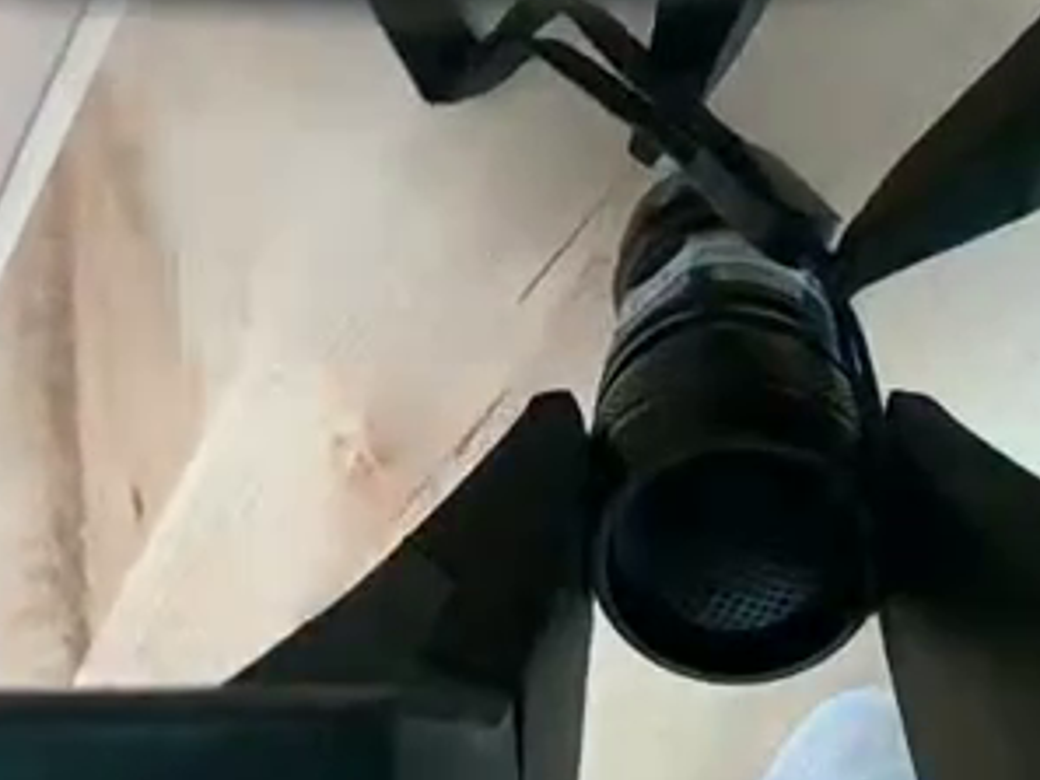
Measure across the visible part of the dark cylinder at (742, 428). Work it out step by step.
Actual span ≈ 2.2 cm
Edge pixels: (597, 428), (859, 428)
Apparent span = 859 - 597 = 262 px
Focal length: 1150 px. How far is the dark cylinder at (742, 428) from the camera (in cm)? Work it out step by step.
Depth = focal length × actual span / apparent span = 1150 × 2.2 / 262 = 9.7 cm
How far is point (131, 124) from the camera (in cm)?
19.9
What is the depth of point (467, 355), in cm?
20.5
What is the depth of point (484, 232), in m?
0.201
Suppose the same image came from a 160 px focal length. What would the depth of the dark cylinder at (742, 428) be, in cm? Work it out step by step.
Depth = focal length × actual span / apparent span = 160 × 2.2 / 262 = 1.3 cm
